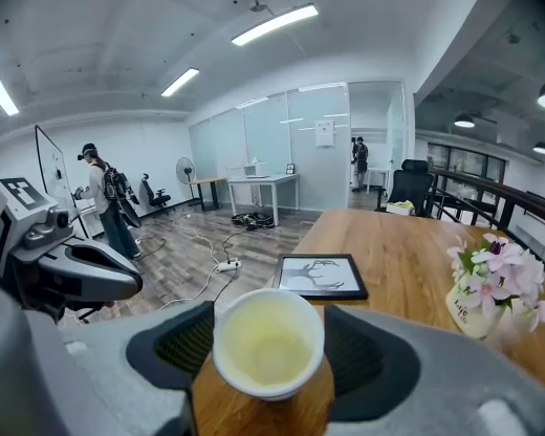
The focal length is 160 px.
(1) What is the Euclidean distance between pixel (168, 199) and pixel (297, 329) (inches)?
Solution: 199.2 inches
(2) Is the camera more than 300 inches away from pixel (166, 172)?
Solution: nope
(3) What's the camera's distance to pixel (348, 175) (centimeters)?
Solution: 269.8 centimeters
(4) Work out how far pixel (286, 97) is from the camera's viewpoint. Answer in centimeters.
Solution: 271.8 centimeters
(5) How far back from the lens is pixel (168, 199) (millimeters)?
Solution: 4083 millimeters
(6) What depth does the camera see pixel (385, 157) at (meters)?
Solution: 3.829 meters
